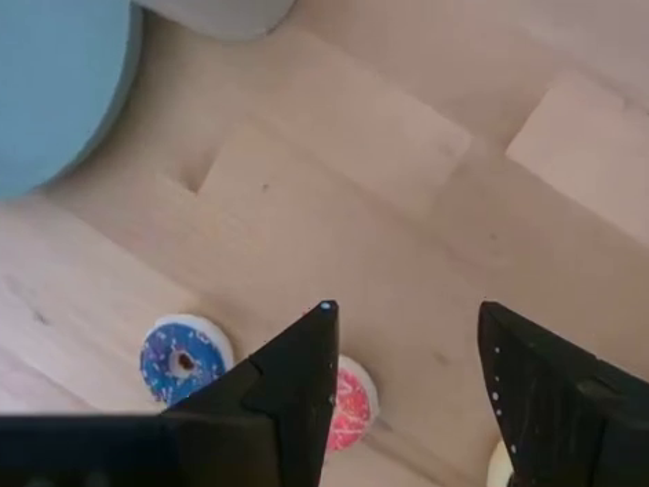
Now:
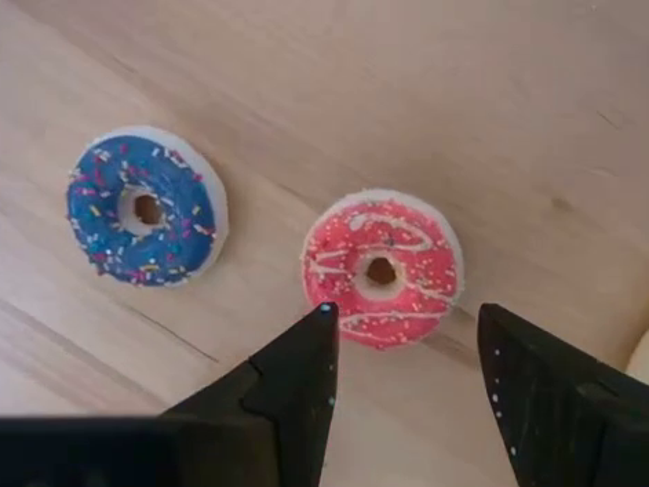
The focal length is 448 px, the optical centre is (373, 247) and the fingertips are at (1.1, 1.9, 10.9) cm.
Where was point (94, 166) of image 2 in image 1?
[156, 342]
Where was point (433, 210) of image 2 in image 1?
[356, 366]
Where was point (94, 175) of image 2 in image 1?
[156, 347]
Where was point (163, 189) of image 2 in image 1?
[195, 354]
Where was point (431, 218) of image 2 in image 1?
[352, 373]
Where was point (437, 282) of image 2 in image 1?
[356, 412]
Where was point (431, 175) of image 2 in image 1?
[359, 337]
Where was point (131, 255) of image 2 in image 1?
[176, 392]
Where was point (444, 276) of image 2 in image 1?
[361, 409]
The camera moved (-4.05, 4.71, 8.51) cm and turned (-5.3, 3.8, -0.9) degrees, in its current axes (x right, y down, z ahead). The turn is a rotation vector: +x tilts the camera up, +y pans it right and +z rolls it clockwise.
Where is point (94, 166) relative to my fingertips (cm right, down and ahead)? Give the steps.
Match in image 1: (156, 342)
Lens distortion: small
Corrected for the turn = (156, 342) rotated by (5.3, -3.8, 0.9) degrees = (120, 298)
Parallax in y = 298 - 166 = 132 px
Pixels from centre = 298 - 247 = 51 px
Depth = (focal length * move down - pixels from centre * move ahead) / parallax = (448 * 4.71 - 51 * 8.51) / 132 = (2110.08 - 434.01) / 132 = 1676.07 / 132 = 12.7 cm
Right of the camera = (x - centre x) * depth / focal length = (94 - 373) * 12.7 / 448 = -7.9 cm
Down from the camera = (y - centre y) * depth / focal length = (166 - 247) * 12.7 / 448 = -2.3 cm
From the fingertips = (right, down, depth) - fingertips = (-7.9, -2.3, 12.7) - (1.1, 1.9, 10.9) = (-9.0, -4.2, 1.8) cm
Between the fingers? no
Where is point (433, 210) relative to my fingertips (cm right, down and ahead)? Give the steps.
Match in image 1: (356, 366)
Lens distortion: small
Corrected for the turn = (356, 366) rotated by (5.3, -3.8, 0.9) degrees = (325, 323)
Parallax in y = 323 - 210 = 113 px
Pixels from centre = 323 - 247 = 76 px
Depth = (focal length * move down - pixels from centre * move ahead) / parallax = (448 * 4.71 - 76 * 8.51) / 113 = (2110.08 - 646.76) / 113 = 1463.32 / 113 = 12.9 cm
Right of the camera = (x - centre x) * depth / focal length = (433 - 373) * 12.9 / 448 = 1.7 cm
Down from the camera = (y - centre y) * depth / focal length = (210 - 247) * 12.9 / 448 = -1.1 cm
From the fingertips = (right, down, depth) - fingertips = (1.7, -1.1, 12.9) - (1.1, 1.9, 10.9) = (0.6, -3.0, 2.0) cm
Between the fingers? no
